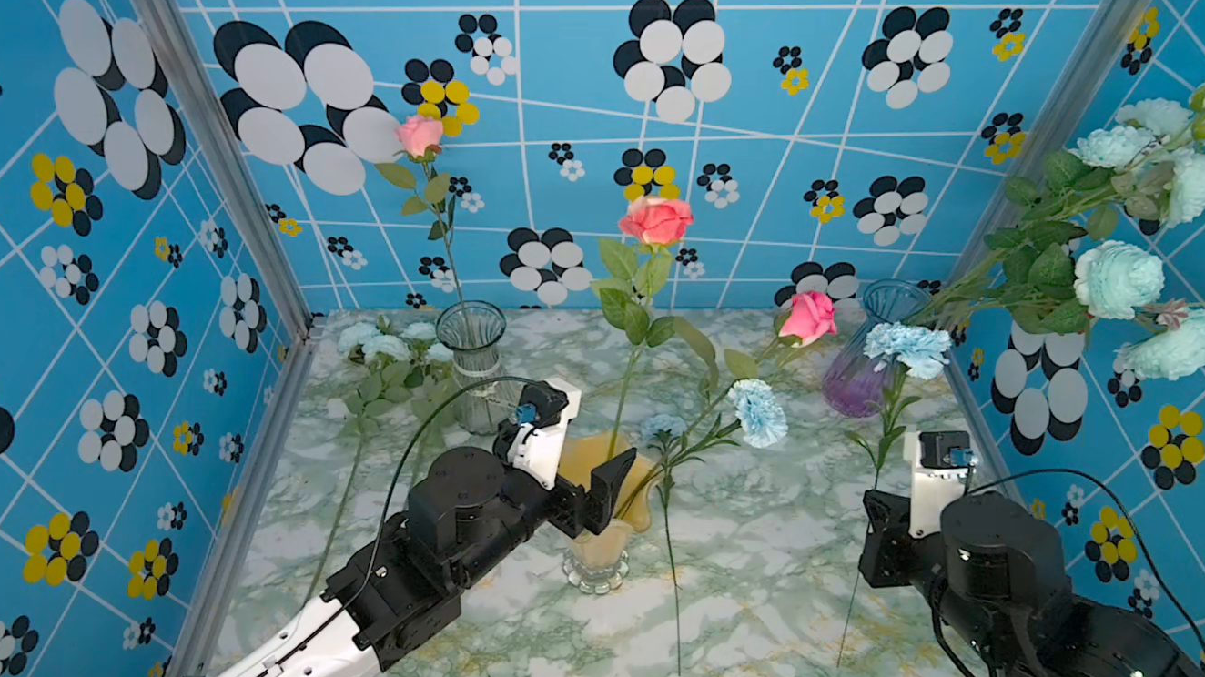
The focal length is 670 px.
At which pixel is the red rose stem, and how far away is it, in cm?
(650, 225), 73.7 cm
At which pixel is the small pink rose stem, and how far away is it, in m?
(807, 319), 0.630 m
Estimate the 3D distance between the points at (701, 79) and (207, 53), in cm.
66.5
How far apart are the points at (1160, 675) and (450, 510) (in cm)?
48.0
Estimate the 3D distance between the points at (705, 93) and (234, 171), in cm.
70.0
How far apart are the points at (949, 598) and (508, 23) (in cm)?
82.1
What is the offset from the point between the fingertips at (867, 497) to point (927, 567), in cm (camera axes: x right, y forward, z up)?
-0.5, -12.7, -3.6
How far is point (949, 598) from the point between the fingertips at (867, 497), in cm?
16.4
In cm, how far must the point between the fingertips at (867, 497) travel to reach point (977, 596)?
20.3
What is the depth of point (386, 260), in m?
1.173
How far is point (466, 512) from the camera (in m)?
0.489
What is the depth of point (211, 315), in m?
0.999
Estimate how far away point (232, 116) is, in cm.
96.2
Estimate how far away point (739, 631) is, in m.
0.878
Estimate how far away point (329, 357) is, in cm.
118.0
